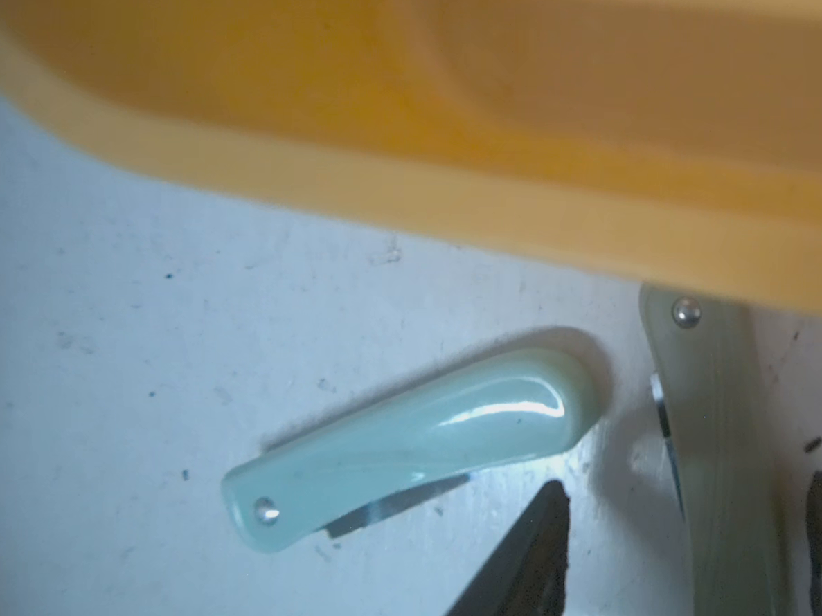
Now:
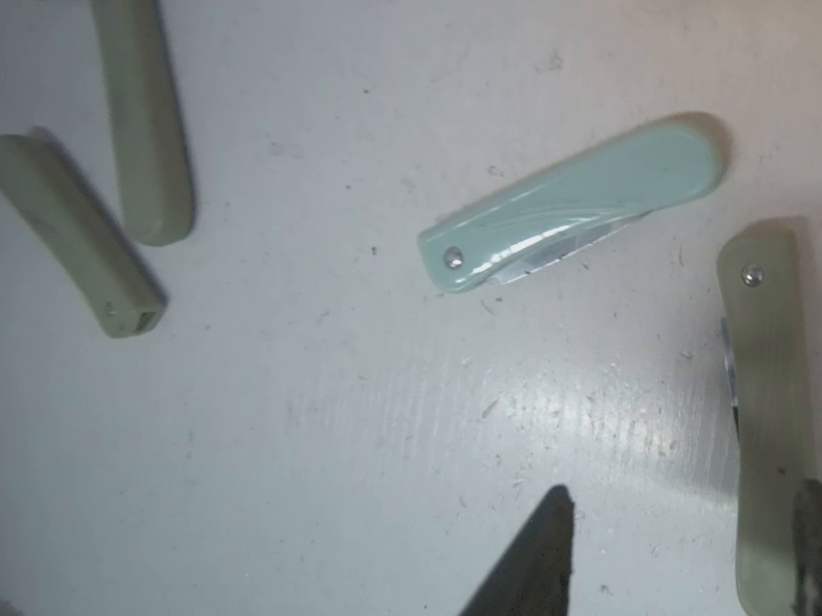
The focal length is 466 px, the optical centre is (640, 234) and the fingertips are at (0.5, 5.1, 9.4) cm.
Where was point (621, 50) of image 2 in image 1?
[471, 242]
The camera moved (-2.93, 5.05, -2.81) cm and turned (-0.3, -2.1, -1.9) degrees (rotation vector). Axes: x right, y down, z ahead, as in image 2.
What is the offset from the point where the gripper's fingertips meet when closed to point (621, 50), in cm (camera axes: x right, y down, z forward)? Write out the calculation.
Match in image 1: (471, 242)
Lens distortion: small
Without the rotation = (471, 242) rotated by (0.3, 2.1, 1.9) degrees = (490, 234)
Parallax in y = 234 - 50 = 184 px
Pixels from centre = 234 - 234 = 0 px
Depth = (focal length * move down - pixels from centre * move ahead) / parallax = (466 * 5.05 - 0 * (-2.81)) / 184 = (2353.3 - 0) / 184 = 2353.3 / 184 = 12.8 cm
Right of the camera: about -0.5 cm
Down from the camera: about -4.7 cm
Offset = (right, down, depth) - fingertips = (-0.5, -4.7, 12.8) - (0.5, 5.1, 9.4) = (-1.0, -9.8, 3.4) cm
Between the fingers? no
